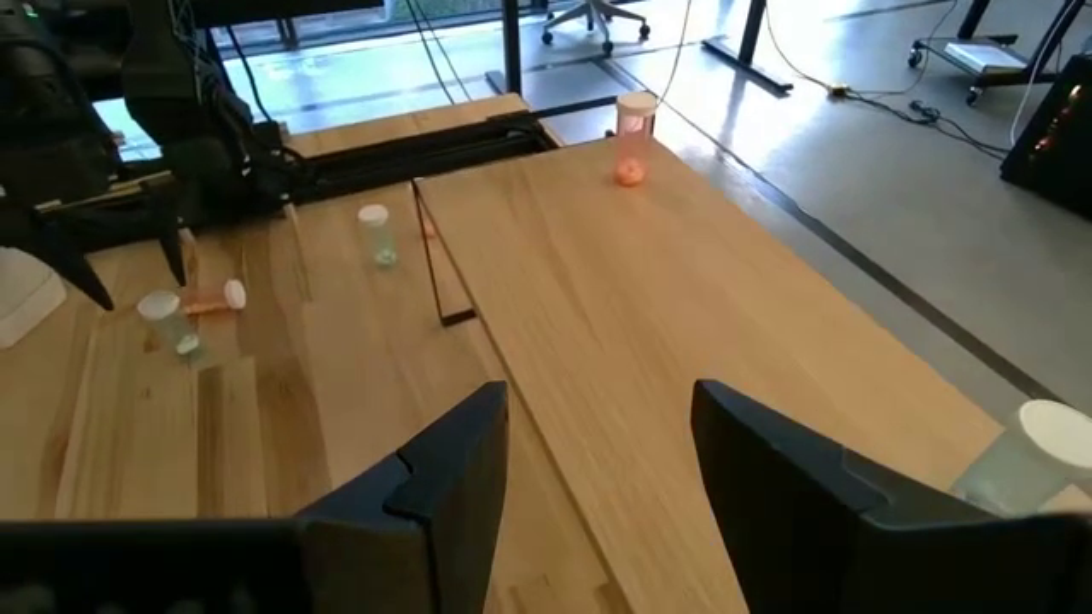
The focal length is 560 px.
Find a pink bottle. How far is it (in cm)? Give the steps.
Position in the image: (635, 103)
Endpoints: (634, 185), (636, 93)
Size in pixels = sqrt((636 - 634)^2 + (185 - 93)^2) = 92 px
Real size: about 6.2 cm
Depth = focal length * real size / size in pixels = 560 * 6.2 / 92 = 37.7 cm
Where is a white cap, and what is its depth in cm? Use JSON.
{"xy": [372, 214], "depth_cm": 52.8}
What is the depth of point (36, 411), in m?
0.432
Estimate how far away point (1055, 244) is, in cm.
192.6
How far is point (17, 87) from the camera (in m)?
0.332
